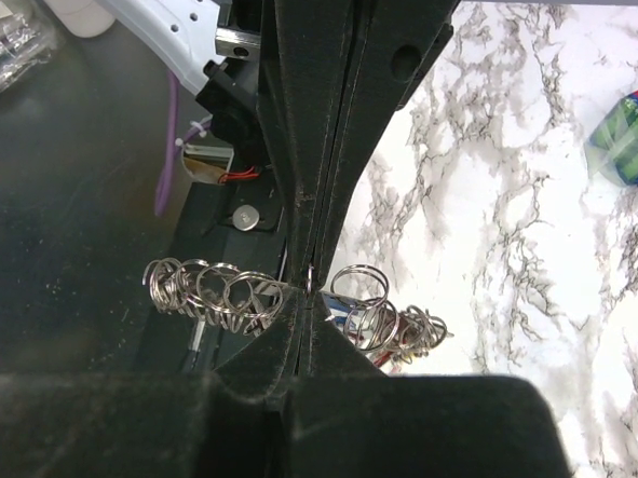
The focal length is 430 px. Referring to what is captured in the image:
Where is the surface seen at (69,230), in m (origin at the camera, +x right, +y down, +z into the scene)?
(-0.290, -0.010, 0.494)

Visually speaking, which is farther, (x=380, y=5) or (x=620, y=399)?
(x=620, y=399)

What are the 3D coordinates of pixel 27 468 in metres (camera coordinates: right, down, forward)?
(-0.020, 0.016, 0.029)

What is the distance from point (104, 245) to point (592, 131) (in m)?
0.550

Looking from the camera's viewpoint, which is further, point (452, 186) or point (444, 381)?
point (452, 186)

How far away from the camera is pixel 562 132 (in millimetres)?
452

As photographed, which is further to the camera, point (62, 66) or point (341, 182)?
point (62, 66)

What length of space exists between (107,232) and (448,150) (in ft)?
1.295

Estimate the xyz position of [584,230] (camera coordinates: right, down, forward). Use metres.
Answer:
(0.260, -0.008, 0.409)

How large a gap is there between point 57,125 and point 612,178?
66.3 centimetres

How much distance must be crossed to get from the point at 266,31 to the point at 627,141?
38.3cm

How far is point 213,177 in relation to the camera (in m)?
0.491

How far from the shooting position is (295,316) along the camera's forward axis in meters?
0.117

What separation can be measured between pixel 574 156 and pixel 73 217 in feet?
1.851

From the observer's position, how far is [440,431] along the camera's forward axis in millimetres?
30

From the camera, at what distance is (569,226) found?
0.413 metres

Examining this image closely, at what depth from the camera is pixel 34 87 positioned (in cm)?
59.2

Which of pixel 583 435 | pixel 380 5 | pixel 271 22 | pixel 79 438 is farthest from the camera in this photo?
pixel 583 435

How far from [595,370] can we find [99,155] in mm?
584

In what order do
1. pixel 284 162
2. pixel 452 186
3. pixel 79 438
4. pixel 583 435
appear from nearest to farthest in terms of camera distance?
pixel 79 438, pixel 284 162, pixel 583 435, pixel 452 186

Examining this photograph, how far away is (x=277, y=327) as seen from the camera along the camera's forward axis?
107 millimetres

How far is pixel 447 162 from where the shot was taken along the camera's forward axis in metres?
0.459

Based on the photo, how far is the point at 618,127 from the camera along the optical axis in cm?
38.4
